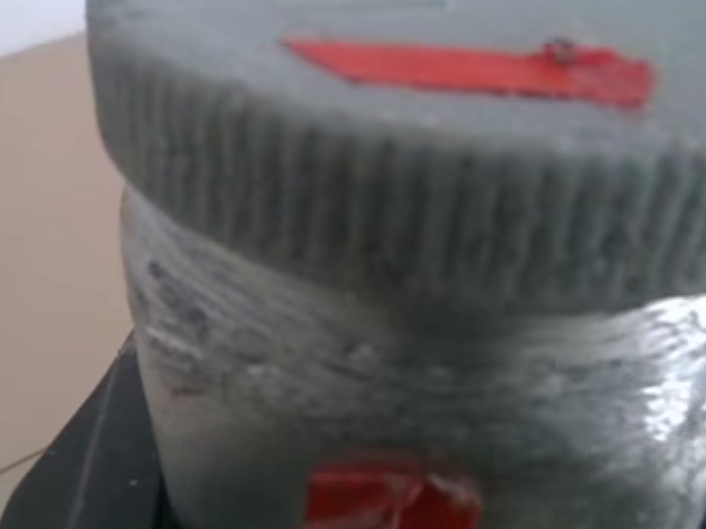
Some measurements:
Estimate the distance between the camera and the ribbed grey lid at [475, 122]. Roughly is fine. Reply in plain English. The camera depth at the ribbed grey lid at [475, 122] is 5 cm.
What distance separates the point at [661, 494] from the point at [548, 234]? Roughly is fine. Reply in plain English. The point at [661, 494] and the point at [548, 234] sit about 2 cm from each other.
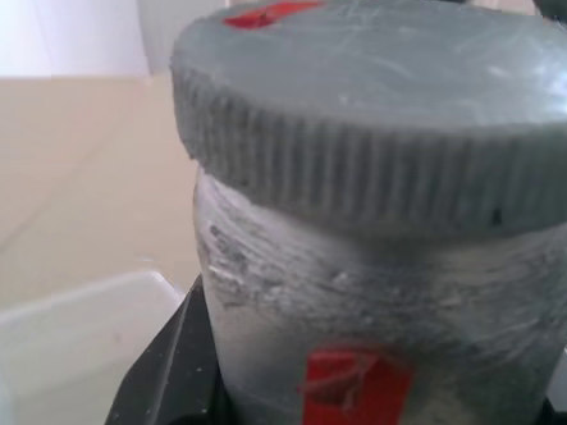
Estimate the distance between the camera and the point at [204, 224]. Roughly is fine. Reply in plain English. The camera depth at the point at [204, 224] is 6 cm.
What distance separates the point at [393, 250] from the point at [206, 279]? Roughly is fine. Reply in plain English. The point at [393, 250] and the point at [206, 279] sit about 2 cm from each other.
